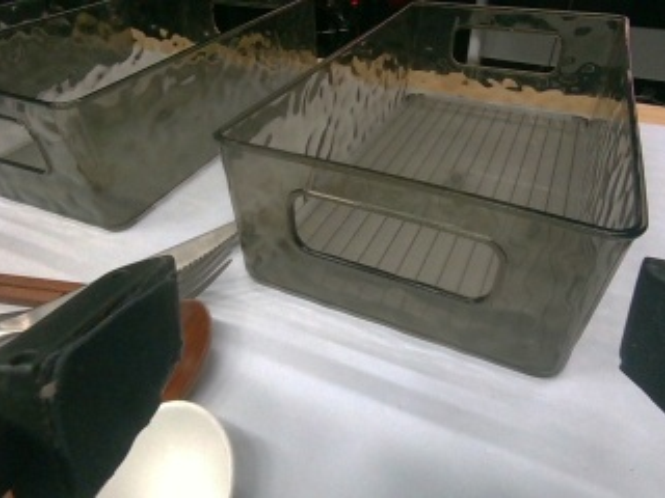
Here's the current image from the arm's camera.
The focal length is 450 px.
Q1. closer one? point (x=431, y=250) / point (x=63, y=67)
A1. point (x=431, y=250)

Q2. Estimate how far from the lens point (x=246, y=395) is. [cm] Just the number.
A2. 17.9

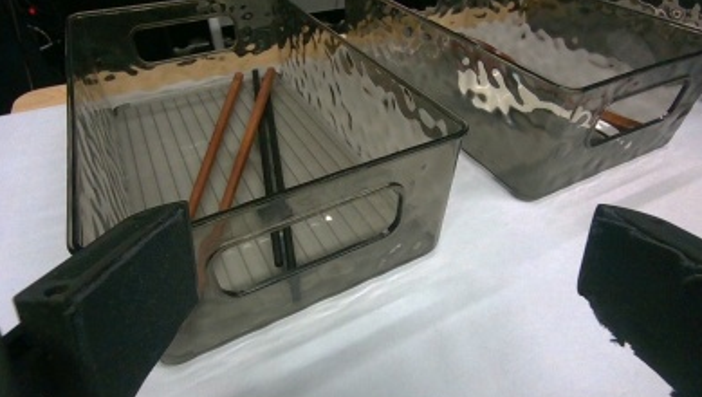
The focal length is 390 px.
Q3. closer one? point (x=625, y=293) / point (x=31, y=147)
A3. point (x=625, y=293)

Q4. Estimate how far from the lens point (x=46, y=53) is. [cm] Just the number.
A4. 130.2

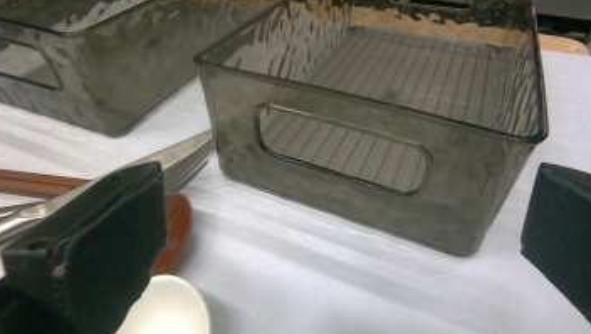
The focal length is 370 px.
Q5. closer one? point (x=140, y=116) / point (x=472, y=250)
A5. point (x=472, y=250)

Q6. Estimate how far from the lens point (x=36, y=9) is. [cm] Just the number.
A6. 32.3

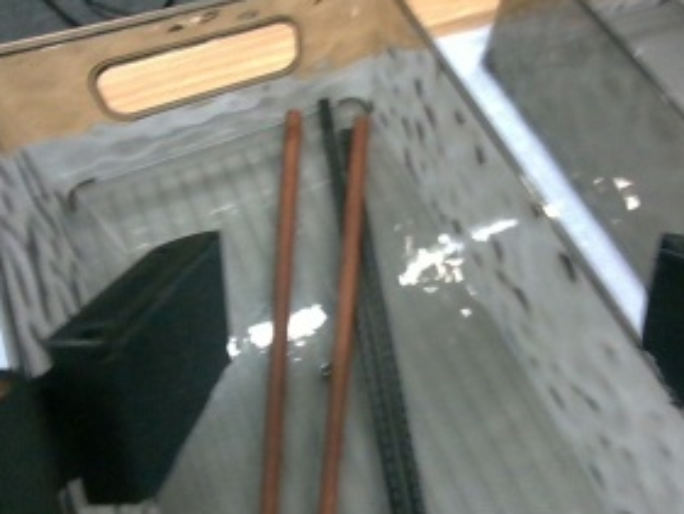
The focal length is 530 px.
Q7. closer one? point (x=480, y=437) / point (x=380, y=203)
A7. point (x=480, y=437)

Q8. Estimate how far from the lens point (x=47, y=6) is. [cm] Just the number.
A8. 117.0

